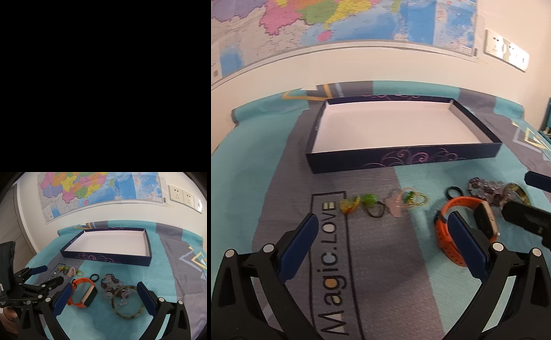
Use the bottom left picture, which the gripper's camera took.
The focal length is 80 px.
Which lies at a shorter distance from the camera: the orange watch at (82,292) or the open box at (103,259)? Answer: The orange watch
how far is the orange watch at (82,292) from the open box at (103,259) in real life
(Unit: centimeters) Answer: 10.0 centimeters
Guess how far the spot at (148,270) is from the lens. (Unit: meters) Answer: 0.168 meters
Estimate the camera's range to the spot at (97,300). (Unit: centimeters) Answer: 14.1 centimeters
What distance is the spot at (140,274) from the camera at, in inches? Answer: 6.5 inches
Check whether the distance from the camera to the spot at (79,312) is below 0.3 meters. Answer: Yes
